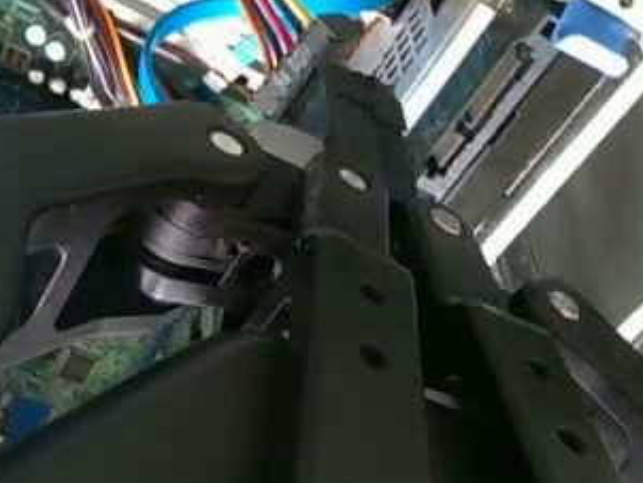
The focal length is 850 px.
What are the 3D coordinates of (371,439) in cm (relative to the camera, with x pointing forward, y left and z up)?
(7.4, -0.4, -1.7)

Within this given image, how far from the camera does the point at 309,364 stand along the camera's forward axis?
79mm

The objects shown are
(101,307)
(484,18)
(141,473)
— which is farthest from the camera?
(484,18)

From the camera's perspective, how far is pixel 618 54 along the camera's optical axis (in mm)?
182

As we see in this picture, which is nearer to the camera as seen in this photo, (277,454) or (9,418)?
(277,454)

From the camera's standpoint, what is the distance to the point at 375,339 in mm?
87

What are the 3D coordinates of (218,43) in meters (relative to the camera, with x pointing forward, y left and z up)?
(0.285, 0.036, 0.068)

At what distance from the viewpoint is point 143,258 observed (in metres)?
0.108

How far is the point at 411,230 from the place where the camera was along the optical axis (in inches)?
4.89

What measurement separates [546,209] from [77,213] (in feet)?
0.856

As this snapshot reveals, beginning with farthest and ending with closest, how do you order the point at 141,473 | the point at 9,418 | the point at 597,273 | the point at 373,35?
the point at 9,418, the point at 597,273, the point at 373,35, the point at 141,473

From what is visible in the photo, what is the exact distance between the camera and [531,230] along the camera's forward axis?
33.0cm

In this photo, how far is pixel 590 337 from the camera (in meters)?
0.116

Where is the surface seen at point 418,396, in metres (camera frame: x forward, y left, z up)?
(0.082, -0.009, -0.015)

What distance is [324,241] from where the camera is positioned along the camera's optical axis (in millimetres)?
97

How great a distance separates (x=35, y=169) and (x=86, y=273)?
0.79 inches

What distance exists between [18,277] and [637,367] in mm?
81

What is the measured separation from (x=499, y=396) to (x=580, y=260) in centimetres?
21.6

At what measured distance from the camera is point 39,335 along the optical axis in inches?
3.85

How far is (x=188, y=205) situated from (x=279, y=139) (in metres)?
0.023

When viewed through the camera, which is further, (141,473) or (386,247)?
(386,247)

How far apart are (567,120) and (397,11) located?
0.225ft

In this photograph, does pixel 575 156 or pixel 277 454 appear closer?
pixel 277 454
